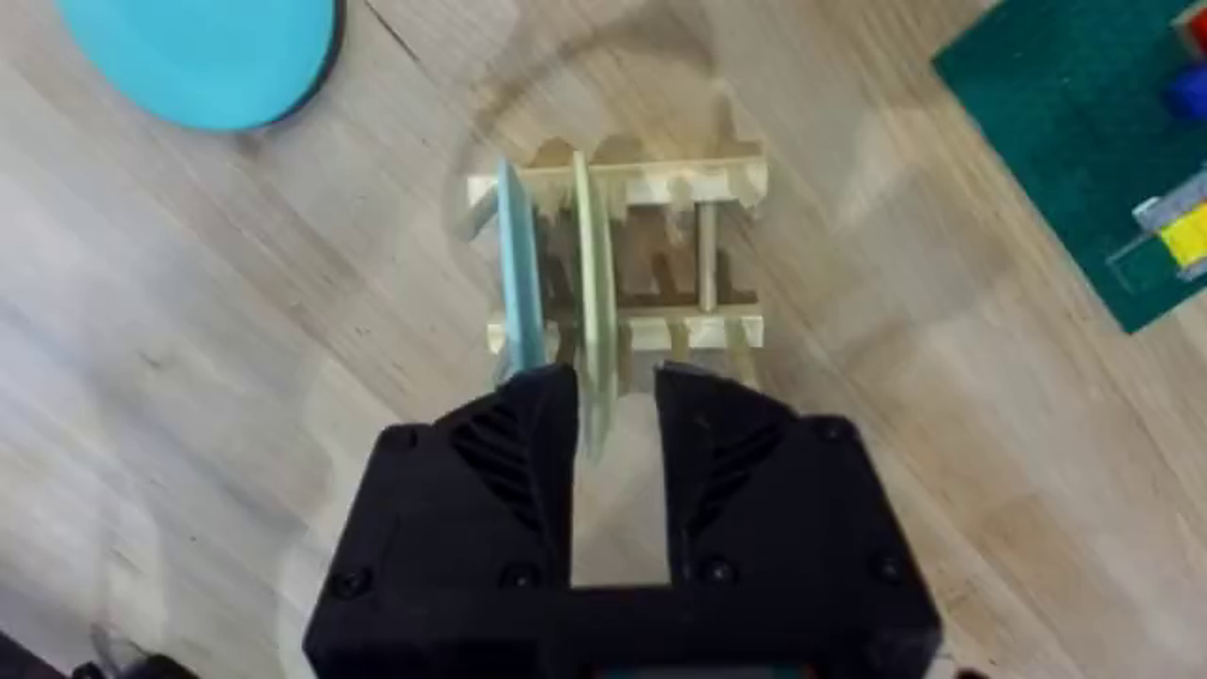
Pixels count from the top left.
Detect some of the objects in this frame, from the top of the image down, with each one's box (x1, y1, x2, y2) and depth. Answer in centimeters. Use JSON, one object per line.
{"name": "green mat", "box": [935, 0, 1207, 332], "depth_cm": 27.7}
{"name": "blue plate", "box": [58, 0, 343, 130], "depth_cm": 28.7}

